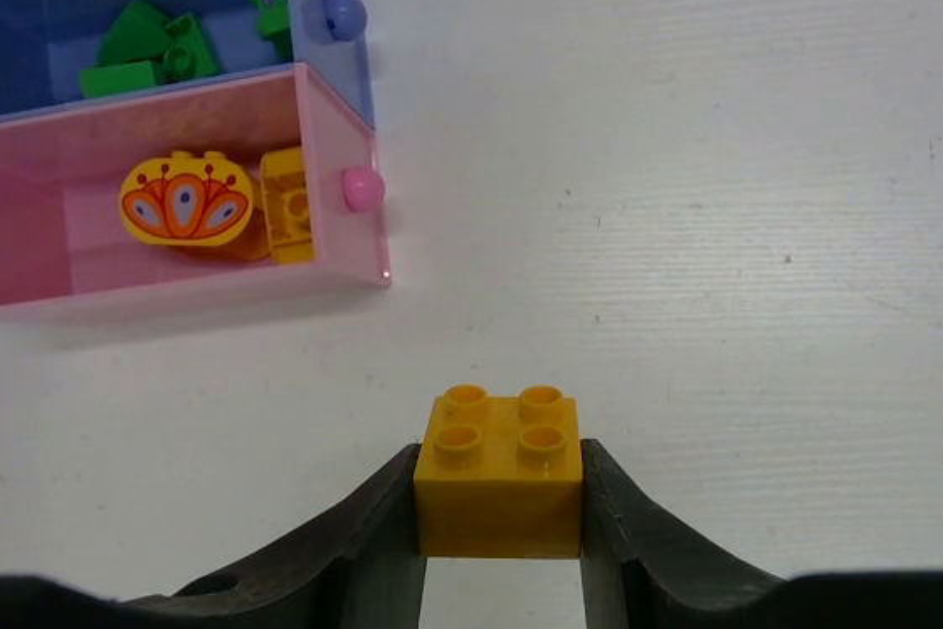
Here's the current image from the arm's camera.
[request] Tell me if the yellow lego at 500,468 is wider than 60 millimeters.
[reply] nope
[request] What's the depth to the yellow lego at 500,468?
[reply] 12 centimeters
